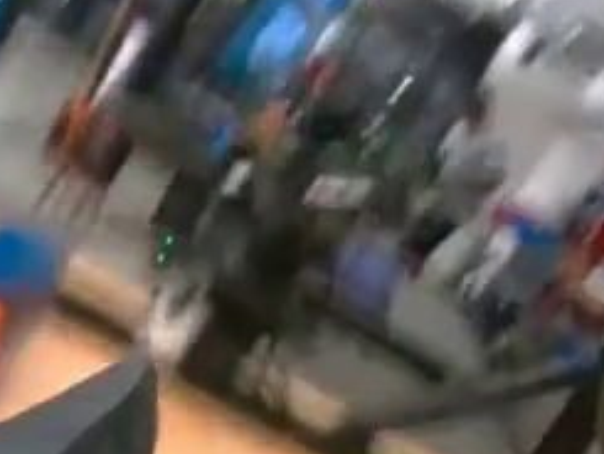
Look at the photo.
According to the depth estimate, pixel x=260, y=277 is 79.4cm from the camera.
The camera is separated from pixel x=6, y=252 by 71.5cm.
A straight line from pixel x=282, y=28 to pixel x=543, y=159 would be 358.2cm long.
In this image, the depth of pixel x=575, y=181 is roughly 474.3cm.
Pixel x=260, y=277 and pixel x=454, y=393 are 24.9cm apart.
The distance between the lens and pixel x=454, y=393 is 85.0cm.
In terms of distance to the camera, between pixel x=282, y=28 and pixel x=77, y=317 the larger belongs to pixel x=282, y=28.
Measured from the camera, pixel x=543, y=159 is 472.9cm away.
